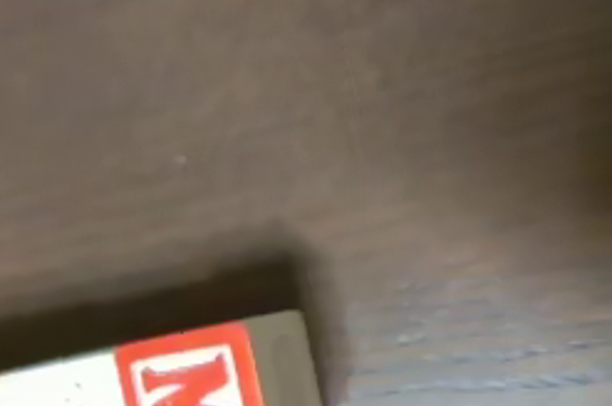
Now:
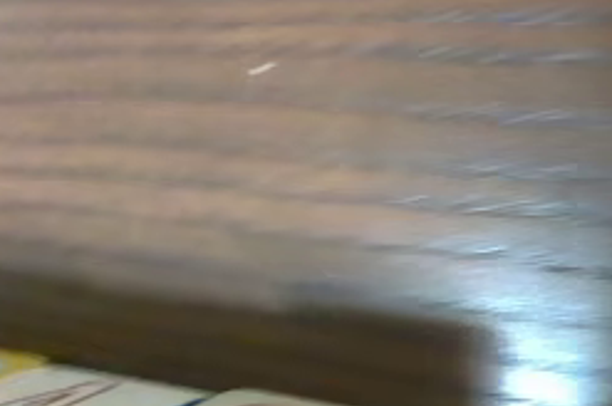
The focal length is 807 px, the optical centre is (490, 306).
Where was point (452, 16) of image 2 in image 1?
[270, 111]
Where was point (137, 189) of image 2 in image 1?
[117, 239]
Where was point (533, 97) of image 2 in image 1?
[315, 137]
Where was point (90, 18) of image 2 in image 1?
[77, 157]
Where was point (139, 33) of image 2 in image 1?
[108, 157]
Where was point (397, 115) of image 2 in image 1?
[254, 162]
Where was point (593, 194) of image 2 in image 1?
[352, 172]
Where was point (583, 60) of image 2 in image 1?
[333, 116]
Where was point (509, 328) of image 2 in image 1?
[330, 246]
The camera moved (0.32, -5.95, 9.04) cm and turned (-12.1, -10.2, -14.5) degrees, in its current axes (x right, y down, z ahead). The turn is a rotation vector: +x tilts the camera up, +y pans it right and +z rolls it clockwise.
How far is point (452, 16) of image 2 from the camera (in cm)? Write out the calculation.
In image 1: (270, 111)
Lens distortion: small
Corrected for the turn = (270, 111) rotated by (12.1, 10.2, 14.5) degrees = (486, -107)
Shift in y = -107 - 16 = -123 px
Pixels from centre = -107 - 306 = -413 px
Depth = (focal length * move down - pixels from centre * move ahead) / shift = (807 * (-5.95) - (-413) * 9.04) / (-123) = (-4801.65 - (-3733.52)) / (-123) = -1068.13 / (-123) = 8.7 cm
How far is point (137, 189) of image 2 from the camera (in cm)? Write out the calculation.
In image 1: (117, 239)
Lens distortion: small
Corrected for the turn = (117, 239) rotated by (12.1, 10.2, 14.5) degrees = (314, -2)
Shift in y = -2 - 189 = -191 px
Pixels from centre = -2 - 306 = -308 px
Depth = (focal length * move down - pixels from centre * move ahead) / shift = (807 * (-5.95) - (-308) * 9.04) / (-191) = (-4801.65 - (-2784.32)) / (-191) = -2017.33 / (-191) = 10.6 cm
